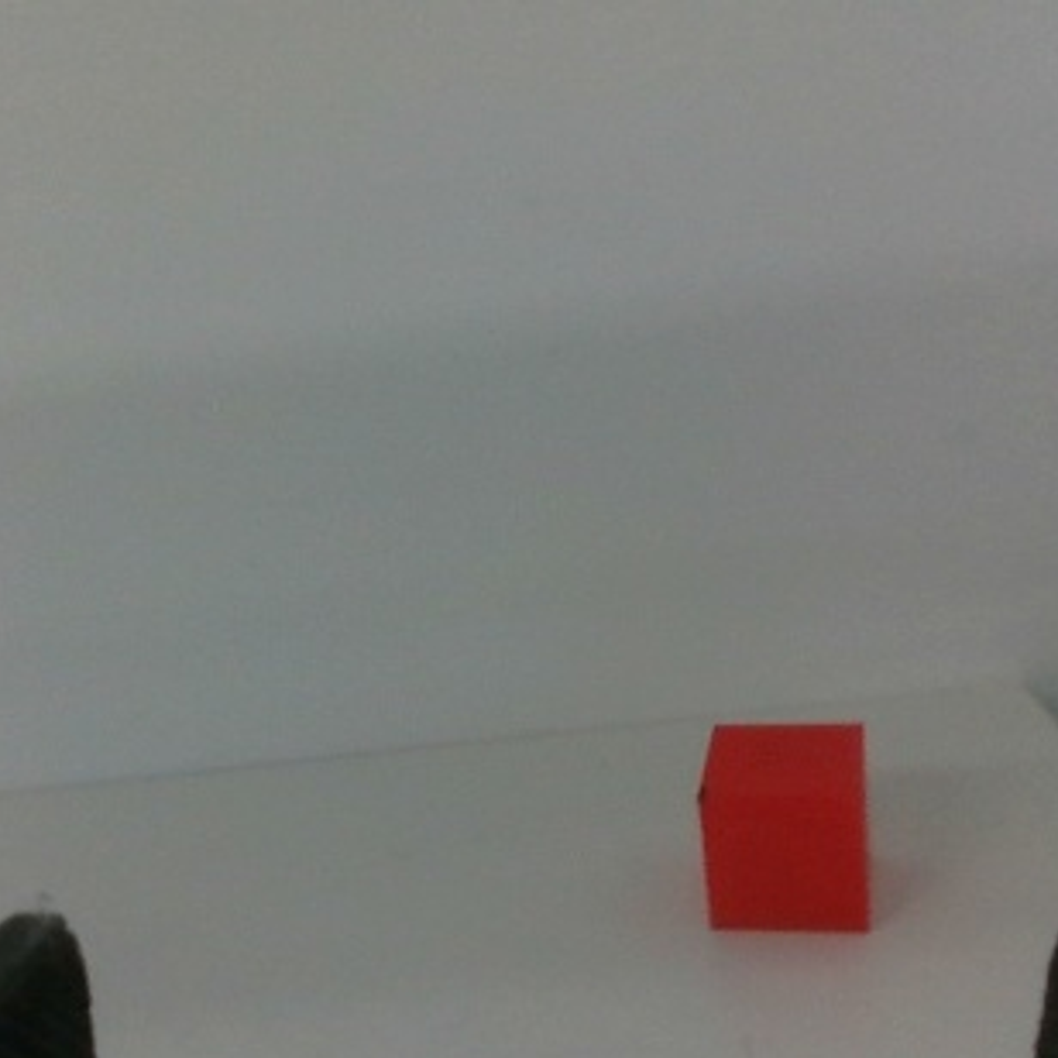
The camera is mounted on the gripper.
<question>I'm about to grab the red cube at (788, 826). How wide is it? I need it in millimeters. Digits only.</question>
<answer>50</answer>
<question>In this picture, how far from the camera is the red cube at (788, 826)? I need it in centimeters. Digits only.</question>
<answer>48.2</answer>
